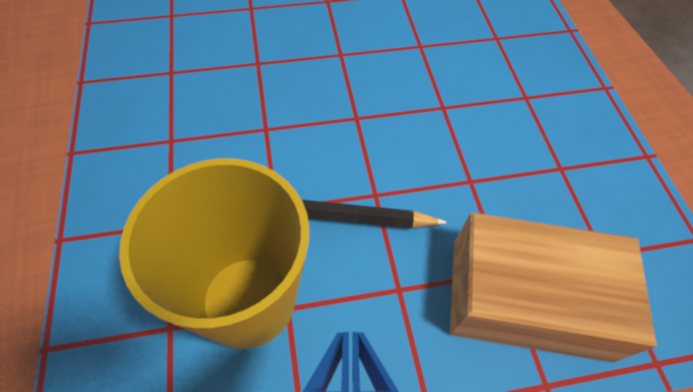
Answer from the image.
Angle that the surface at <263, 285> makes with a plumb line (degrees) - 90 deg
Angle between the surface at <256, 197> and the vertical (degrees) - 8 deg
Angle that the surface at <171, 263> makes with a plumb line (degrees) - 8 deg
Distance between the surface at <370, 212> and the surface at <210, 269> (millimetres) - 85 mm
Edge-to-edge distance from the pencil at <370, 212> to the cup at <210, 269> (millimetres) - 23 mm
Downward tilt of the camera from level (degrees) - 60 deg
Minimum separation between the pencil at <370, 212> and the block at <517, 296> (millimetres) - 10 mm
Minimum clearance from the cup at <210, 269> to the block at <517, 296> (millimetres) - 71 mm
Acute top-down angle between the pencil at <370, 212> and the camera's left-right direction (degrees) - 5 deg
